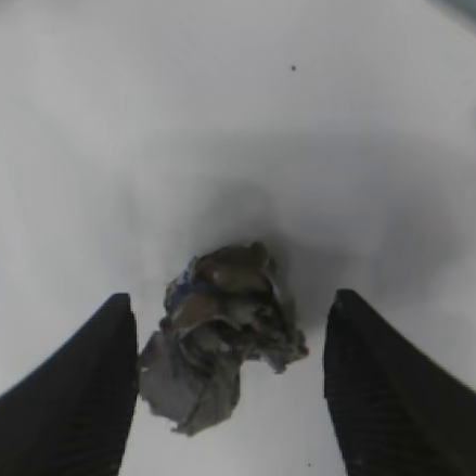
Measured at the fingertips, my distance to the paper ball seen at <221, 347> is 0.01 m.
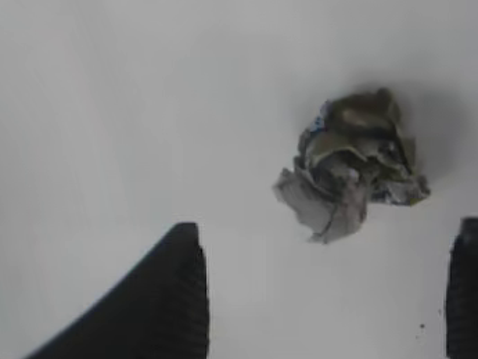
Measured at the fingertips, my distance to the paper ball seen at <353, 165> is 0.04 m.
